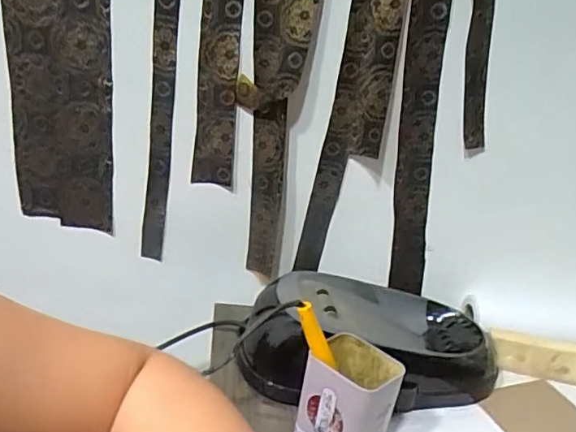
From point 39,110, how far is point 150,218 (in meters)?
0.171

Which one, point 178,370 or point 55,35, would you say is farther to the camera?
point 55,35

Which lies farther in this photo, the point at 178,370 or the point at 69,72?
the point at 69,72

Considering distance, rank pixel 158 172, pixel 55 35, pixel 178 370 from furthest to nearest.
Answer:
1. pixel 158 172
2. pixel 55 35
3. pixel 178 370

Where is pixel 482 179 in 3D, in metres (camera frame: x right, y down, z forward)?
(0.234, -0.043, 0.684)

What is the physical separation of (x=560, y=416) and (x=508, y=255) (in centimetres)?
19.7

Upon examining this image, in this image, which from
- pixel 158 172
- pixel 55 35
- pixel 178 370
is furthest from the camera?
pixel 158 172

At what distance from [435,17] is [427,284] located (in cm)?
33.3

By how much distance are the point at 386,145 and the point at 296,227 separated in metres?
0.204

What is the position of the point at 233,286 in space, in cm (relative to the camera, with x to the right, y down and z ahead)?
(-6.9, 8.9, 71.0)

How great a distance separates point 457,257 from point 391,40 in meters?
0.303

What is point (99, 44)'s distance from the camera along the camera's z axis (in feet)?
1.876

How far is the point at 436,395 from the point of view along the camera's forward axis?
61.6 cm

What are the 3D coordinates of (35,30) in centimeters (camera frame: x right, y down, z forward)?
(-25.8, -18.9, 56.8)

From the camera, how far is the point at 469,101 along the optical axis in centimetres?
63.5

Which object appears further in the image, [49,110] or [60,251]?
[60,251]

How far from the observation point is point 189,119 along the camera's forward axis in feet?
1.983

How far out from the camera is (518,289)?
0.740 m

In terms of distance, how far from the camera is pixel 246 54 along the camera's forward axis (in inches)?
21.61

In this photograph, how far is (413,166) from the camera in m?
0.658

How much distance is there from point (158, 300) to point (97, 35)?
1.054 feet

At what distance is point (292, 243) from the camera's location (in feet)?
2.581

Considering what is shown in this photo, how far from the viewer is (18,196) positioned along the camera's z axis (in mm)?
650
